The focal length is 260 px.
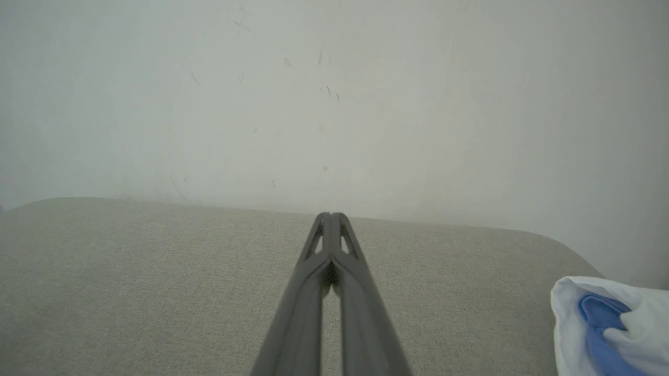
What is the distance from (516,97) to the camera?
0.44 metres

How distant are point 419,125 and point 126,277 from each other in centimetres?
49.8

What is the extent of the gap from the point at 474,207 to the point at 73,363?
2.076ft

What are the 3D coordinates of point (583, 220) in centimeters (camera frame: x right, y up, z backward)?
(53.5, -7.1, -53.0)

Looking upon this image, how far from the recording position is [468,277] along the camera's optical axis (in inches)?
12.19

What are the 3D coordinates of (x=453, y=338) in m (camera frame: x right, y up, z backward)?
(0.112, -0.141, -0.236)

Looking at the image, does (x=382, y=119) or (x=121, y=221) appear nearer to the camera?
(x=121, y=221)

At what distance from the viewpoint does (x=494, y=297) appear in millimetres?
282

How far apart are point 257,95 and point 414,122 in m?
0.31

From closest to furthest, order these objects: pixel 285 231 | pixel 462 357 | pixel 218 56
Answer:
1. pixel 462 357
2. pixel 285 231
3. pixel 218 56

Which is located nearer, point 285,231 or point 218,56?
point 285,231

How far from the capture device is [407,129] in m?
0.49

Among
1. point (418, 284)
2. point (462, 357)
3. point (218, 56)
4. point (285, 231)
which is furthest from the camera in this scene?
point (218, 56)

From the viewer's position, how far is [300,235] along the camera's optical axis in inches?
14.91

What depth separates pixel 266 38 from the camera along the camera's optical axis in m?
0.46

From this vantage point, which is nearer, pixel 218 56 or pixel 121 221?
pixel 121 221

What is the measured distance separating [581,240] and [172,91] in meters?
0.95

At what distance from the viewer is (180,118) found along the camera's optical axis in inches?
22.23

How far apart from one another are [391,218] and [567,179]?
355 millimetres

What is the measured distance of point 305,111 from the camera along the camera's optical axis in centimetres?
50.8

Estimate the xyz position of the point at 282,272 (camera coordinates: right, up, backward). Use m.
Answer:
(-0.059, -0.101, -0.303)

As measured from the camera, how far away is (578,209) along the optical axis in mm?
522

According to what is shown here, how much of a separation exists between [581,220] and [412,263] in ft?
1.56
